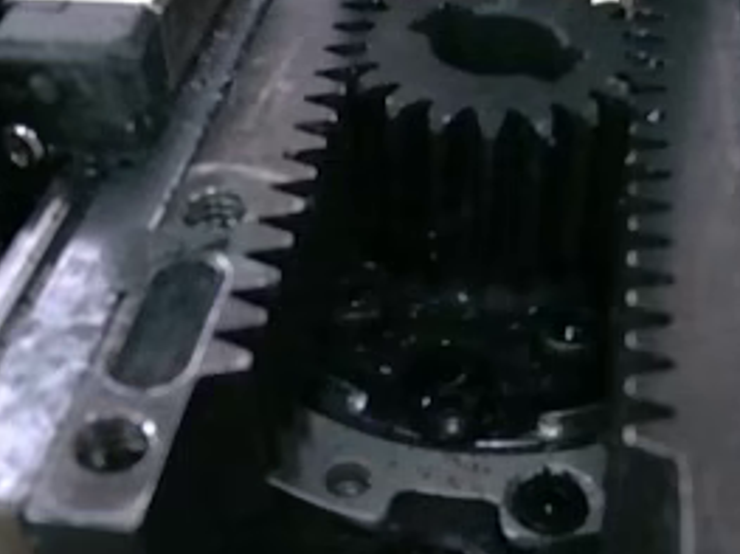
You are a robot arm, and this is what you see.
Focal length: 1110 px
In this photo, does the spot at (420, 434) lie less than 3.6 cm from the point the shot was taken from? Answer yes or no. no
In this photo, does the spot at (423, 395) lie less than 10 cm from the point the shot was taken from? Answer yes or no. yes
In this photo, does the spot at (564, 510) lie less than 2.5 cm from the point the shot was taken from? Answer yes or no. no
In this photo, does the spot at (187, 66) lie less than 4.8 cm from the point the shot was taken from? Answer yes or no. no
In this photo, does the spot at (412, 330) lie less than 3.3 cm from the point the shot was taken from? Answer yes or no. no
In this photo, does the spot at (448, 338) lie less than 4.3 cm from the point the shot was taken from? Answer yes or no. no
